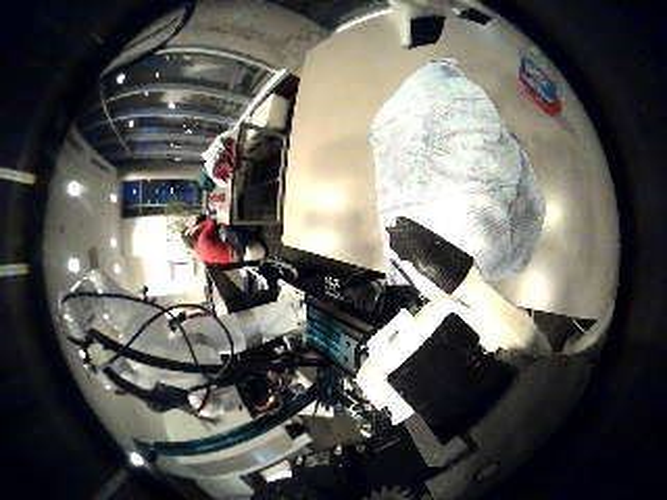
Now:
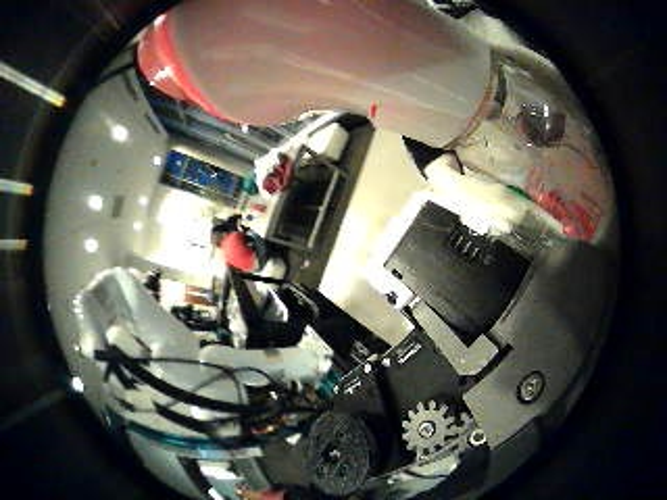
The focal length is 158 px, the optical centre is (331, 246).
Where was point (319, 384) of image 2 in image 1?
[307, 336]
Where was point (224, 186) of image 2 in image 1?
[184, 196]
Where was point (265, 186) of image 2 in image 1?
[217, 174]
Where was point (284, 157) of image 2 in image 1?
[228, 141]
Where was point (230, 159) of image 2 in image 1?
[181, 167]
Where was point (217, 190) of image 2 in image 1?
[180, 202]
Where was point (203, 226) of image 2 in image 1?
[177, 242]
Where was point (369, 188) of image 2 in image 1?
[302, 128]
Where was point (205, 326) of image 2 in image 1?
hidden
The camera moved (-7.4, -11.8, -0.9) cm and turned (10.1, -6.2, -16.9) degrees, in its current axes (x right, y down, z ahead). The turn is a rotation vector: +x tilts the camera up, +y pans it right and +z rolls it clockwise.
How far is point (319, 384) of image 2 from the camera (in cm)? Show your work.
Same point in image 1: (307, 336)
Lens distortion: too large to triangulate
Depth by eye: about 38.0 cm
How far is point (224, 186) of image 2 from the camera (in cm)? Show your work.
Same point in image 1: (184, 196)
Lens distortion: too large to triangulate
Depth by eye: about 523.6 cm
